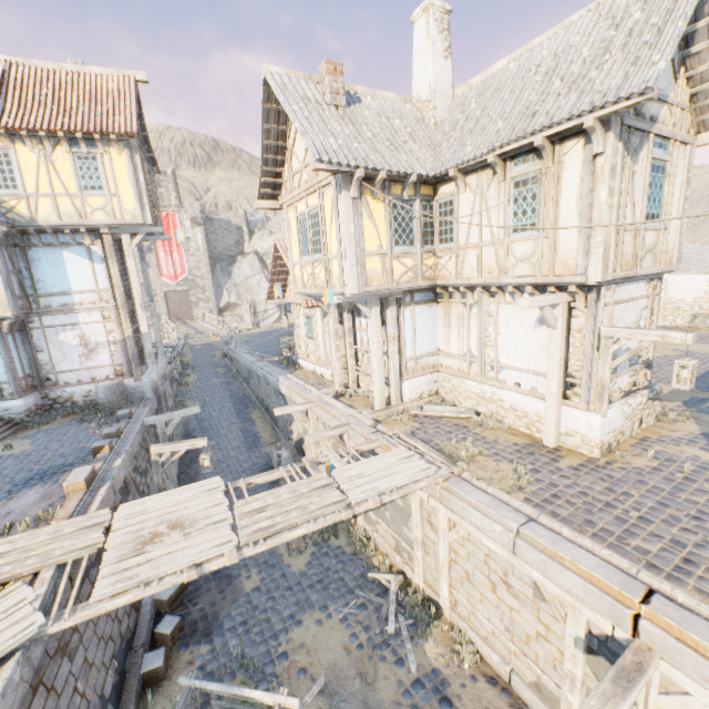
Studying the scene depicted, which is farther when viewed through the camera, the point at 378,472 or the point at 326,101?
the point at 326,101

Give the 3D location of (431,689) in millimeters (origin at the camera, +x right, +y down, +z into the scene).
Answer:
(1468, 6388, 6758)

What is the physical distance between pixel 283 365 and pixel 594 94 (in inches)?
621

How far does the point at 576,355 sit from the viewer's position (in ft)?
27.3

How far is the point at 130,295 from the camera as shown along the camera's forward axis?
16734 millimetres

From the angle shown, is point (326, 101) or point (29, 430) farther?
point (29, 430)

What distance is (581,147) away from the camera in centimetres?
696

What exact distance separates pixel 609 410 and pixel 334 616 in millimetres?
8078

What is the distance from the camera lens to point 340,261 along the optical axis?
948 centimetres

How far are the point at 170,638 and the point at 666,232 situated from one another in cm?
1467

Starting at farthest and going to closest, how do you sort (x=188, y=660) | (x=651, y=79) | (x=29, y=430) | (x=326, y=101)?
(x=29, y=430)
(x=326, y=101)
(x=188, y=660)
(x=651, y=79)

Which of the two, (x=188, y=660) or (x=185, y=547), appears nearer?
(x=185, y=547)

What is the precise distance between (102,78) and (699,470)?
22386mm

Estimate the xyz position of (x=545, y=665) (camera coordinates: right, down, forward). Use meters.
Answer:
(3.26, 5.30, 6.05)

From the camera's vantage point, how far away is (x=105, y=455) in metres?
9.74

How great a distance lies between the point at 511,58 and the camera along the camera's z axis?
384 inches

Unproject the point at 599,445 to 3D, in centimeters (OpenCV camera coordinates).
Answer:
(563, 210, 813)

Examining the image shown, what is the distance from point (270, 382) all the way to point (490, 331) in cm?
1056

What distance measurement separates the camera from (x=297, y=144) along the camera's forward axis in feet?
34.2

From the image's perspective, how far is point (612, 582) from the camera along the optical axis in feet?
16.0

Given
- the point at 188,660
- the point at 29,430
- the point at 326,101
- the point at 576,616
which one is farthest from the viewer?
the point at 29,430

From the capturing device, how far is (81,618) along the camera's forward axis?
198 inches

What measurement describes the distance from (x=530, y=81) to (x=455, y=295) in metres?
5.42
